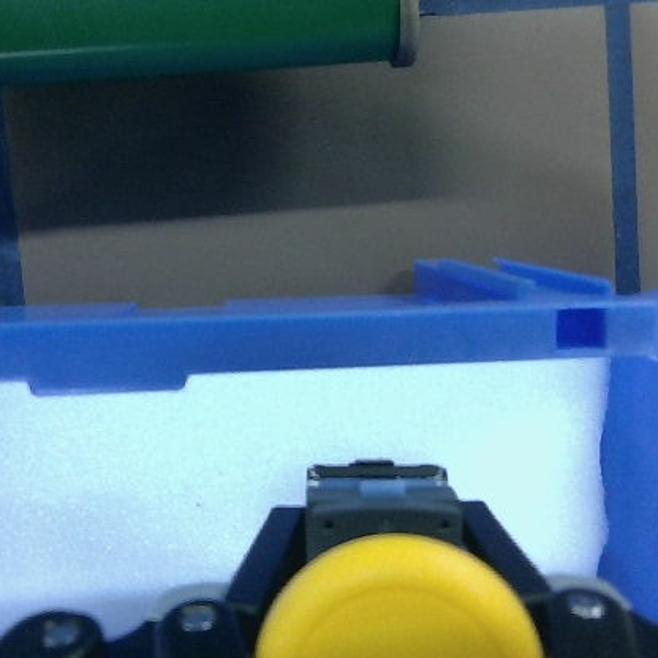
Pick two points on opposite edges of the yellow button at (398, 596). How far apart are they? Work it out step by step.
Real size: about 3.6 cm
Edges: (279, 596), (516, 596)
Size in pixels = 516 - 279 = 237 px
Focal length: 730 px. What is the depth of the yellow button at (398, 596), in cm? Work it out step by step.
Depth = focal length * real size / size in pixels = 730 * 3.6 / 237 = 11.1 cm
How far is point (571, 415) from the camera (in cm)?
26.9
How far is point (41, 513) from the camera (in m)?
0.261
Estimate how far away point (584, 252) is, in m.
0.286
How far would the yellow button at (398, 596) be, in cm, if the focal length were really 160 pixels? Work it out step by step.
Depth = focal length * real size / size in pixels = 160 * 3.6 / 237 = 2.4 cm
